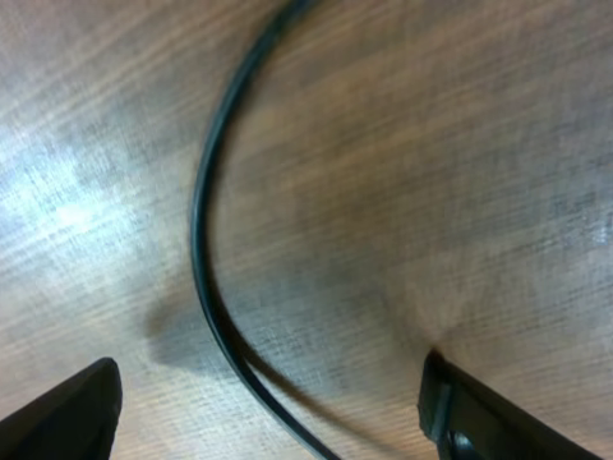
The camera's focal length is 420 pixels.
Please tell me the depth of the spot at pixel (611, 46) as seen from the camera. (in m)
0.074 m
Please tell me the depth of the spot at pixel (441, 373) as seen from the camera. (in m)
0.092 m
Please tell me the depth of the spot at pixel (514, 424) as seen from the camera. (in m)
0.067 m
